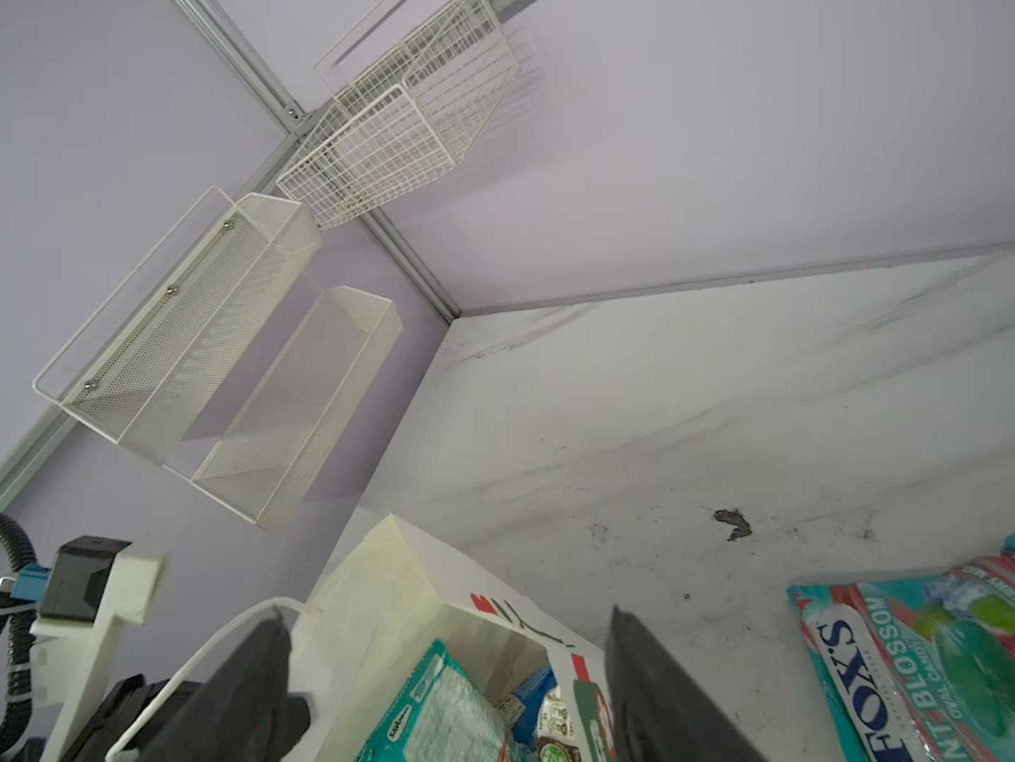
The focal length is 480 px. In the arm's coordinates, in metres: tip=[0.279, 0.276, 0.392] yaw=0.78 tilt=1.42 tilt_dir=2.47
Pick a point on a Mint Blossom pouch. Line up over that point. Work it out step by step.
Mint Blossom pouch: at (978, 669)
Spot straight below the gripper: below the picture
Offset right in the picture: about 0.125 m
Offset up in the picture: about 0.066 m
Picture right, in the arm's axes = (cos(yaw), sin(yaw)) = (cos(0.78), sin(0.78)) = (0.711, 0.703)
Picture up, in the arm's axes = (-sin(yaw), cos(yaw)) = (-0.703, 0.711)
Move = offset right * picture right + offset up * picture up = 0.125 * (0.711, 0.703) + 0.066 * (-0.703, 0.711) = (0.042, 0.135) m
Goal = tip + move = (0.279, 0.276) + (0.042, 0.135) = (0.321, 0.411) m
Distance to move = sqrt(0.042^2 + 0.135^2) = 0.141 m
Lined up before moving (within 0.02 m)? 0.141 >= 0.02, so no
